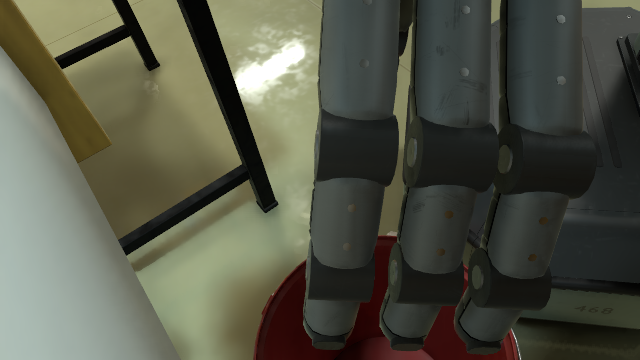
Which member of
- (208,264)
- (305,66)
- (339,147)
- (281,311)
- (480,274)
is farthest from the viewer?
(305,66)

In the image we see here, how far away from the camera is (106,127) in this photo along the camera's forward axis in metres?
1.174

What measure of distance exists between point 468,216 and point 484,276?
21 mm

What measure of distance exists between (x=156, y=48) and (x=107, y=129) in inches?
12.03

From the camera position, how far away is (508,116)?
0.118 metres

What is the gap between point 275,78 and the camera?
3.953 ft

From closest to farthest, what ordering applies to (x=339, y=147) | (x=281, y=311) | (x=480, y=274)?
(x=339, y=147) < (x=480, y=274) < (x=281, y=311)

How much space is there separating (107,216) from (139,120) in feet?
0.906

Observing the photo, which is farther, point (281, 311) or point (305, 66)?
point (305, 66)

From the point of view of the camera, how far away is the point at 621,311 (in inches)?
25.80

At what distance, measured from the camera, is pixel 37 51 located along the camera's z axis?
191mm

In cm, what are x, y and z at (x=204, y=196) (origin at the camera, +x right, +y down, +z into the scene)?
(-19.9, 2.8, 83.5)

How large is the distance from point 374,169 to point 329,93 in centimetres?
2.0

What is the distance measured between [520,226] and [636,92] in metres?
0.709

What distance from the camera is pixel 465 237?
11.9 centimetres

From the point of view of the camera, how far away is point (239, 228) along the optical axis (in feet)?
3.111

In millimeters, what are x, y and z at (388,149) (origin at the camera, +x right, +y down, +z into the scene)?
(15, -7, 107)

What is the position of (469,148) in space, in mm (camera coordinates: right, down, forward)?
(34, -7, 108)

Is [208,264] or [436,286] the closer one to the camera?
[436,286]

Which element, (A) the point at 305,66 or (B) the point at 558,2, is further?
(A) the point at 305,66

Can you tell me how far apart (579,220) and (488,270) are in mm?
541

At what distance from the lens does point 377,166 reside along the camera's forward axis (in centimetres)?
10.8

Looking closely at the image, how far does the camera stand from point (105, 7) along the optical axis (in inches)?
59.42
